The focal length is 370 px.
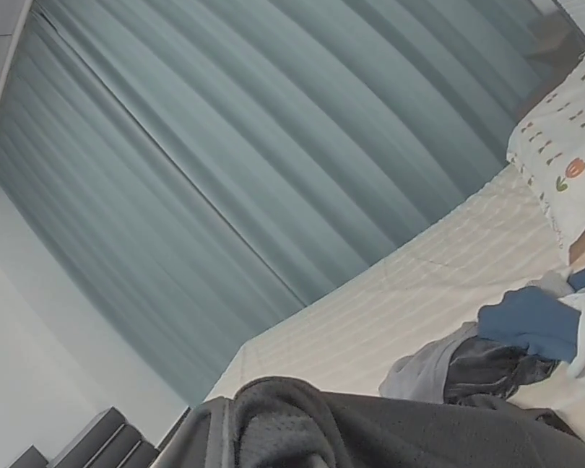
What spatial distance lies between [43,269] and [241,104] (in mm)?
2233

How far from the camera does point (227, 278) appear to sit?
7.212 feet

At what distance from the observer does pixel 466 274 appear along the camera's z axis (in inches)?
36.19

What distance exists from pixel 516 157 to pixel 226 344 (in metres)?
2.025

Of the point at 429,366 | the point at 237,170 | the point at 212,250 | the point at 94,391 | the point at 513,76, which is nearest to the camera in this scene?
the point at 429,366

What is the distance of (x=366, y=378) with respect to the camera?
0.880 metres

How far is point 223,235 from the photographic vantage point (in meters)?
2.074

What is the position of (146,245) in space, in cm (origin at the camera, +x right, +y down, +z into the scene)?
(-94.9, 8.2, 231.9)

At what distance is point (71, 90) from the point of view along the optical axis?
78.36 inches

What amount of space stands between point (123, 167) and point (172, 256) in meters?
0.645

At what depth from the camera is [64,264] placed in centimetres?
277.3

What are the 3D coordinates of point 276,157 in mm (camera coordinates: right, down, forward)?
(-74, -369, 1781)

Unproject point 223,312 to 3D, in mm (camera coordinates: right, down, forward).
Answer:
(-428, 500, 2325)

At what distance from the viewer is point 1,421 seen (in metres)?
2.112

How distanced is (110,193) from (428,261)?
6.446ft

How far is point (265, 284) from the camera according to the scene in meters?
2.123

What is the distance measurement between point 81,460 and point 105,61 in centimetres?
266.5

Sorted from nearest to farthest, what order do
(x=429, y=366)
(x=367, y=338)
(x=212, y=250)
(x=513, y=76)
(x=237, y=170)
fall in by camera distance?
1. (x=429, y=366)
2. (x=367, y=338)
3. (x=513, y=76)
4. (x=237, y=170)
5. (x=212, y=250)

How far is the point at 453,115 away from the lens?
4.822 feet

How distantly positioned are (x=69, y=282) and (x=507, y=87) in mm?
3226

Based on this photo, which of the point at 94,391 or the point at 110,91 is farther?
the point at 94,391

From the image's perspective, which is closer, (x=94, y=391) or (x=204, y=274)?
(x=204, y=274)

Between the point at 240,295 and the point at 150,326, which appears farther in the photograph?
the point at 150,326
